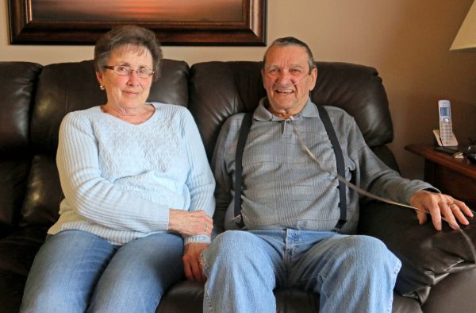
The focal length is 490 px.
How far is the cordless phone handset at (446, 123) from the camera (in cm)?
187.0
